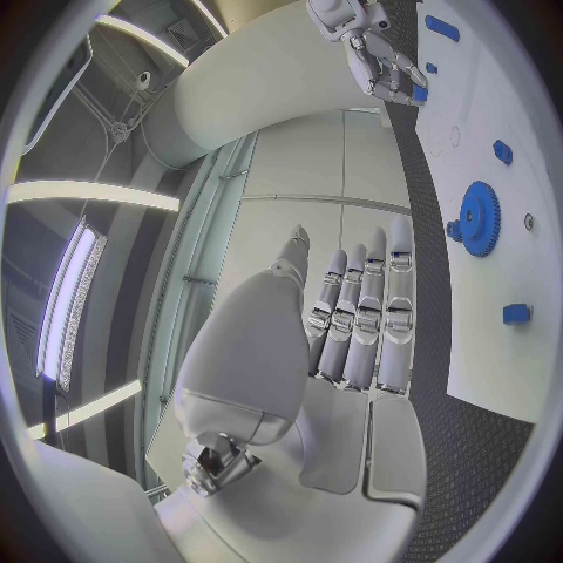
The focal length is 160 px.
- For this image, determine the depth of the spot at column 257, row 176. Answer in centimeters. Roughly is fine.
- The spot at column 257, row 176 sits 111 cm from the camera.
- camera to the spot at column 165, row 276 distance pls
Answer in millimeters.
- The camera sees the spot at column 165, row 276 at a depth of 1381 mm.
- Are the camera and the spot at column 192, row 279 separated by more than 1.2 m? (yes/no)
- yes
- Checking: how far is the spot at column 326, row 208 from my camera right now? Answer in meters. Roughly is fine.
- The camera is separated from the spot at column 326, row 208 by 0.88 m.
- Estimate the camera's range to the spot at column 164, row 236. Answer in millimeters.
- Seen from the camera, the spot at column 164, row 236 lies at a depth of 1272 mm.
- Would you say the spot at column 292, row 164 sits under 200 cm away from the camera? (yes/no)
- yes
